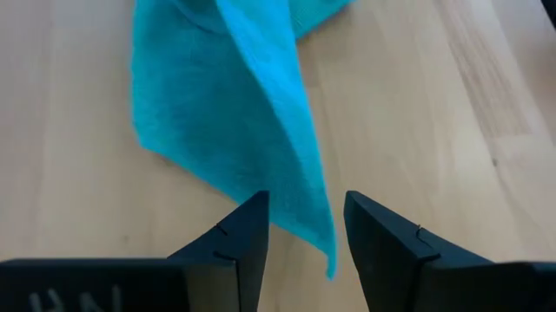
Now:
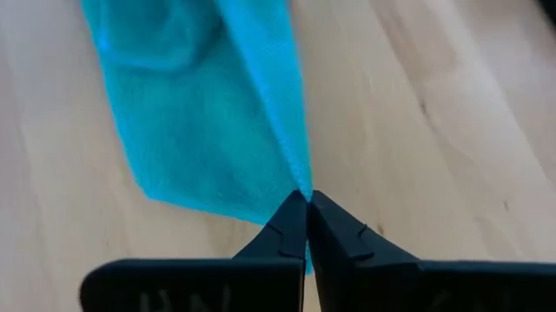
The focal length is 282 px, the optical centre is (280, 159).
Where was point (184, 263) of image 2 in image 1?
on the gripper
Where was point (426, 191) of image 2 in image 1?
[493, 244]
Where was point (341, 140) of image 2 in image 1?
[415, 173]
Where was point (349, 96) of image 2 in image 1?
[426, 131]
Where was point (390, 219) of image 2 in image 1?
hidden
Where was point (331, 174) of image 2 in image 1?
[402, 205]
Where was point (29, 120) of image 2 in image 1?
[62, 60]
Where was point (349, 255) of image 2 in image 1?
on the gripper
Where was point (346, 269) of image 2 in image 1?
on the gripper
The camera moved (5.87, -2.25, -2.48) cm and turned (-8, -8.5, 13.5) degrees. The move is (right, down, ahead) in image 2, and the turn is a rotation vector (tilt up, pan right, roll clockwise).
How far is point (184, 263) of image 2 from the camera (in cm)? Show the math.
Same point in image 1: it moves with the camera, so can't triangulate
Estimated depth ~ 3.7 cm
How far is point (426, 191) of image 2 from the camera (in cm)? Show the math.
Same point in image 1: (493, 244)
Lens distortion: small
With the camera's turn undone = (493, 244) rotated by (8, 8.5, -13.5) degrees = (573, 149)
Disparity in x = 573 - 426 = 147 px
Pixels from centre = 573 - 280 = 293 px
Depth = (focal length * move right - pixels from centre * move ahead) / disparity = (282 * 5.87 - 293 * (-2.48)) / 147 = (1655.34 - (-726.64)) / 147 = 2381.98 / 147 = 16.2 cm
